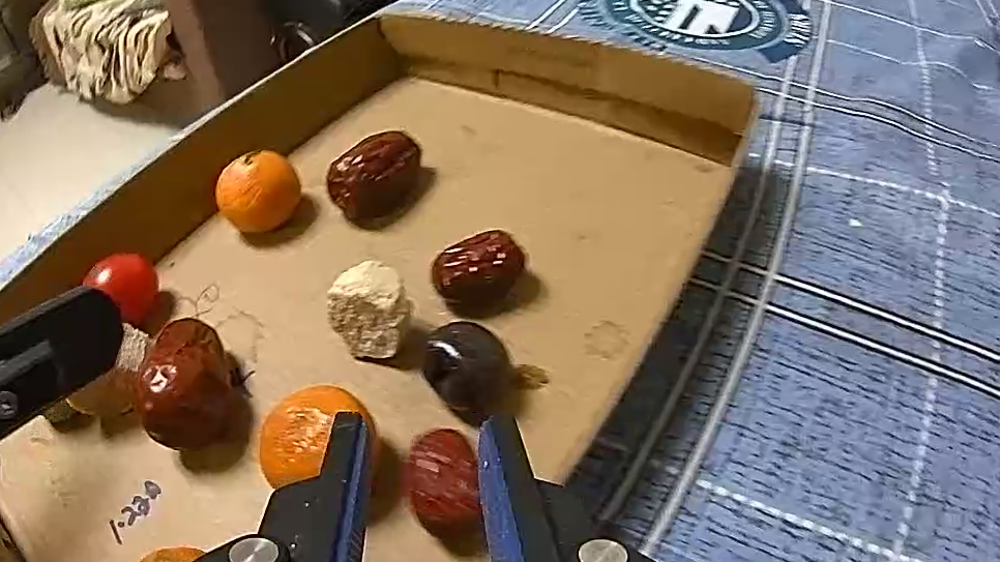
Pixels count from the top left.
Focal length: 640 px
Let me know the depth of the blue plaid cloth near (941, 386). Give it in cm.
Answer: 15.6 centimetres
How broad is the orange near (257, 195)? Give it in cm.
Answer: 3.4 centimetres
what is distance of the orange near (257, 195) to the camera
Give it in cm.
Answer: 24.5 centimetres
